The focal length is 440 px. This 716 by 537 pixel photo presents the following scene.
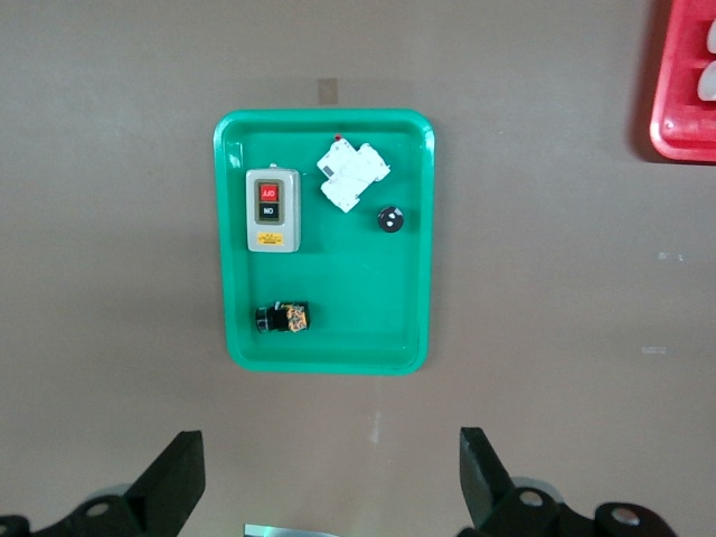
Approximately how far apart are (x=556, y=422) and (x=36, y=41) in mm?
837

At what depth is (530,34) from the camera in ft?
1.628

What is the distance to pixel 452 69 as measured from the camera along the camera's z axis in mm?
510

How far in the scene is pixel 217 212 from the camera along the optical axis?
53.3 centimetres

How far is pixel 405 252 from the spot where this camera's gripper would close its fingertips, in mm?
410

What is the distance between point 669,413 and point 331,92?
0.621m

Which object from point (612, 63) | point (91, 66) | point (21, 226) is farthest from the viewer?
point (21, 226)

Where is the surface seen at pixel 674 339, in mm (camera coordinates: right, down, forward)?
(413, 88, 568)

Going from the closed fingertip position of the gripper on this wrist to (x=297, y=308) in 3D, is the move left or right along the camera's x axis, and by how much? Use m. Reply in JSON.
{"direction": "left", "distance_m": 0.073}

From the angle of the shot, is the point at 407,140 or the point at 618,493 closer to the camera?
the point at 407,140

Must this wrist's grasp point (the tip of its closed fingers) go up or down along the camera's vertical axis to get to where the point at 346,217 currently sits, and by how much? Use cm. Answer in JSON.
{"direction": "up", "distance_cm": 13.3}

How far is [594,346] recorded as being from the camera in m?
0.576

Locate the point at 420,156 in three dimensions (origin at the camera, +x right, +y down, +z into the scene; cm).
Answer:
(6.9, -13.9, 51.2)

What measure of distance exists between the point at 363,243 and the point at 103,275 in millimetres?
362

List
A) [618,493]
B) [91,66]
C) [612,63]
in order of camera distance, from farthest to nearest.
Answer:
[618,493], [91,66], [612,63]

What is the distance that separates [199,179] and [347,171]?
19.8 cm

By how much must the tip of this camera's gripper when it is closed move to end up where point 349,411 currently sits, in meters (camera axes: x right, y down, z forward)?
(-0.007, 0.135, 0.454)

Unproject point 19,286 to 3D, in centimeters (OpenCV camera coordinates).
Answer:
(-48.2, 1.9, 60.5)

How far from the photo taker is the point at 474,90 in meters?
0.513

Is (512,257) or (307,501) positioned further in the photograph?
(307,501)

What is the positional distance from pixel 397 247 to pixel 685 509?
1.858ft

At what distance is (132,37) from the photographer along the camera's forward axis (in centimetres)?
52.2

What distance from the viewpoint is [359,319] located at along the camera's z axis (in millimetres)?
585

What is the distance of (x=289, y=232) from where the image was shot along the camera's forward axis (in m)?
0.513

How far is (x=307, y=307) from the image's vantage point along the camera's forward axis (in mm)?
576

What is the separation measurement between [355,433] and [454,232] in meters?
0.320

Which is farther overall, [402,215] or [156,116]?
[156,116]
